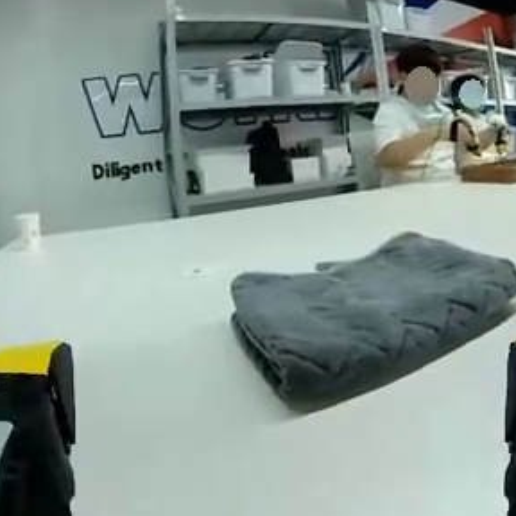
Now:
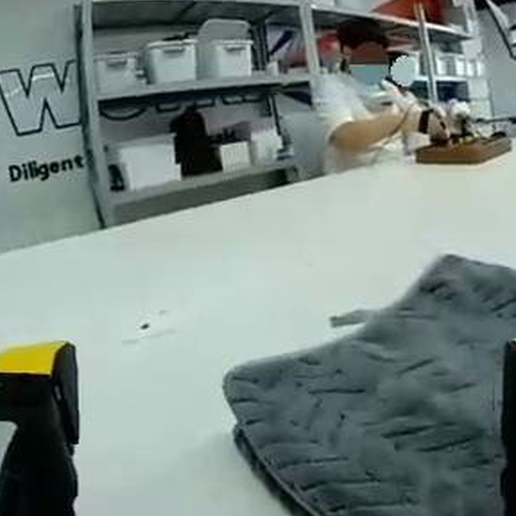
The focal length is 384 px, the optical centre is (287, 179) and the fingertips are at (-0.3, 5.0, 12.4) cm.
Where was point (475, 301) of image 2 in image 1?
[416, 261]
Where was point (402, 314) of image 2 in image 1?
[362, 263]
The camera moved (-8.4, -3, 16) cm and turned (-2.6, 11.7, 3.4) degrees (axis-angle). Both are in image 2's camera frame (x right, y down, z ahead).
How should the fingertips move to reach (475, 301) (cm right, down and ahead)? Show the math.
In image 1: (416, 261)
Lens distortion: too large to triangulate
Depth ≈ 25.6 cm
Right of the camera ≈ 14.3 cm
Down from the camera ≈ 9.3 cm
From the fingertips = (right, down, depth) − fingertips = (14.3, 9.3, 25.6) − (-0.3, 5.0, 12.4) = (14.6, 4.3, 13.2) cm
Is that point where the fingertips would close? no
